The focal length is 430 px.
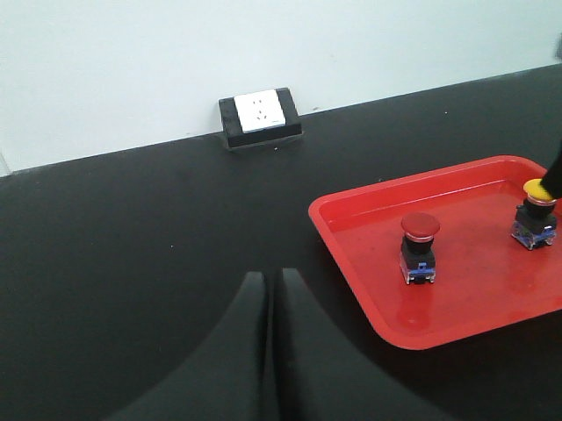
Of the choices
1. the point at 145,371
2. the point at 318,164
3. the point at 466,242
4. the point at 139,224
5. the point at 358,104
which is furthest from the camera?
the point at 358,104

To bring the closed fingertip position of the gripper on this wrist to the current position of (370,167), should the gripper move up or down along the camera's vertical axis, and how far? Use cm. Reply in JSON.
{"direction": "up", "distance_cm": 7.0}

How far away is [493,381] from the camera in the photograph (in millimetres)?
381

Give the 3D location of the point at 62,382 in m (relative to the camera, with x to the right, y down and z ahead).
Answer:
(-0.208, 0.190, 0.431)

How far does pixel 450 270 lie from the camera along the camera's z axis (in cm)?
49.3

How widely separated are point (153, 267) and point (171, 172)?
0.831 feet

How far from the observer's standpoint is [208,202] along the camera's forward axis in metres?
0.681

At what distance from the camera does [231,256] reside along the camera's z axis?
1.851 ft

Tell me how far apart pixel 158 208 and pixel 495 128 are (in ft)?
1.976

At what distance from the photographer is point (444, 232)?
0.550 meters

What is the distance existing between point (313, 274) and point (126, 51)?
1.796 feet

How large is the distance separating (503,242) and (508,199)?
100 mm

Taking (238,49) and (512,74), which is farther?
(512,74)

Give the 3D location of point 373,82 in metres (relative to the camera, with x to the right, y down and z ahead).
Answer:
(0.217, -0.237, 0.932)

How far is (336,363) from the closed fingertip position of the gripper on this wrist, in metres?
0.048

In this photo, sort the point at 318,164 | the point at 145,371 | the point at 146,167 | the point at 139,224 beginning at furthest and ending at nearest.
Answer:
the point at 146,167
the point at 318,164
the point at 139,224
the point at 145,371

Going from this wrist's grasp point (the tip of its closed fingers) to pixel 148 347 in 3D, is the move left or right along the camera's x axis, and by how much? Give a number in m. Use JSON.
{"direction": "left", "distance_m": 0.130}

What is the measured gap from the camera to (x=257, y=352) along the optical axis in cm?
7.8

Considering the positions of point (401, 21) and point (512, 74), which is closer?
point (401, 21)

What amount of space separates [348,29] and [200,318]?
64.0cm

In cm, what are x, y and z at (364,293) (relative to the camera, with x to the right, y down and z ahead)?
(9.4, 10.4, 44.1)

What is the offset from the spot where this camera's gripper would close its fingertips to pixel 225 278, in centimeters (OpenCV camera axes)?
(-5.9, 7.7, 41.1)

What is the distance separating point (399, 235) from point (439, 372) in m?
0.193

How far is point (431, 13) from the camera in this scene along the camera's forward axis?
879 millimetres

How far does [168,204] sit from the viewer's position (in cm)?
68.9

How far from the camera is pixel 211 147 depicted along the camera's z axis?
84.8cm

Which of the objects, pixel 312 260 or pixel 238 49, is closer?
pixel 312 260
